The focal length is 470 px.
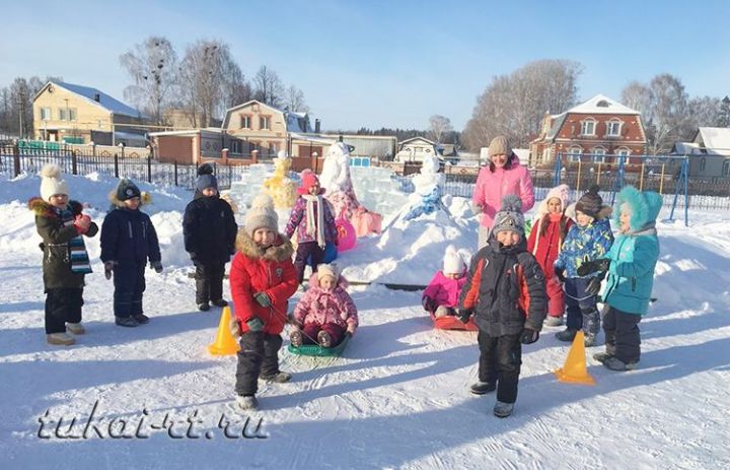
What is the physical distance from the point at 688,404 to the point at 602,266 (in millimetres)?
1270

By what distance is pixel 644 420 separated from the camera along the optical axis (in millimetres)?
3574

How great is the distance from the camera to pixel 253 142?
163ft

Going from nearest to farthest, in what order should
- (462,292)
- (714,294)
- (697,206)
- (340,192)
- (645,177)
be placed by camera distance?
(462,292) < (714,294) < (340,192) < (697,206) < (645,177)

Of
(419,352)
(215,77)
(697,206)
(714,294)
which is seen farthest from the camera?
(215,77)

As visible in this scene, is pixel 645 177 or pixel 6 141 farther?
pixel 6 141

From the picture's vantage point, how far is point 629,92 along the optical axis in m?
60.2

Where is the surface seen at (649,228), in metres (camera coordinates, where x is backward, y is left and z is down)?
(-4.25, -2.54, -0.05)

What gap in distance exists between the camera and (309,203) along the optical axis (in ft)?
20.4

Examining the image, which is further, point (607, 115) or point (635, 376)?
point (607, 115)

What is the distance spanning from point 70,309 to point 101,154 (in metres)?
36.6

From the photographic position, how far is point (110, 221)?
479 cm

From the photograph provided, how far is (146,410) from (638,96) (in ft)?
226

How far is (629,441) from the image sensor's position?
3.29m

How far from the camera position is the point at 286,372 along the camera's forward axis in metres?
4.09

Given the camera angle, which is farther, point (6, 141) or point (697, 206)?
point (6, 141)

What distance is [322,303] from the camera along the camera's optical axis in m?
4.63

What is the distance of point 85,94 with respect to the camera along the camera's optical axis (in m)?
58.5

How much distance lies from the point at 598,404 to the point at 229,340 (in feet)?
10.7

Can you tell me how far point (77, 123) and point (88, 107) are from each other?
232cm

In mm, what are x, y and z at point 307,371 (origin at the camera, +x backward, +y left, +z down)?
(-4129, 498, 1181)

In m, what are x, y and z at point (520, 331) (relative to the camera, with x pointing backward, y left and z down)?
(-3.44, -1.13, 0.70)

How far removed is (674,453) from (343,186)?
25.3 feet
